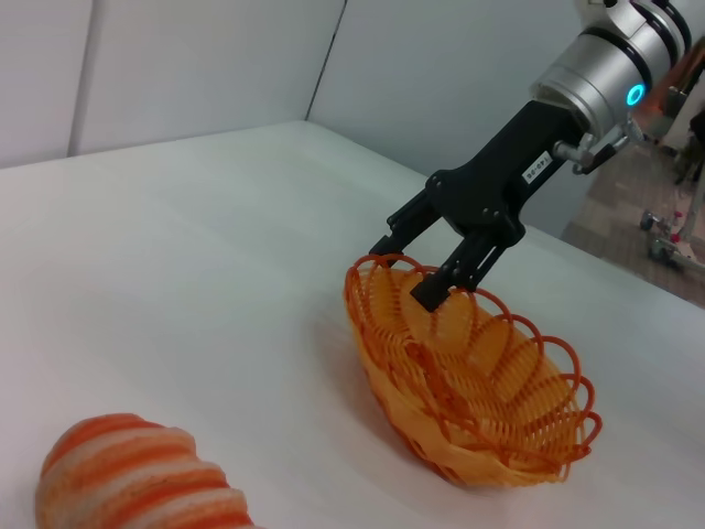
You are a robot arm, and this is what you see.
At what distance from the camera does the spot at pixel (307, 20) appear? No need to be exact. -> about 72 cm
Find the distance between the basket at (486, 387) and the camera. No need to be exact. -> about 41 cm
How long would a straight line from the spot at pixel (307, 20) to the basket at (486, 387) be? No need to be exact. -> about 48 cm
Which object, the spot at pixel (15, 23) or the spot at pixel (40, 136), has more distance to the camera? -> the spot at pixel (40, 136)
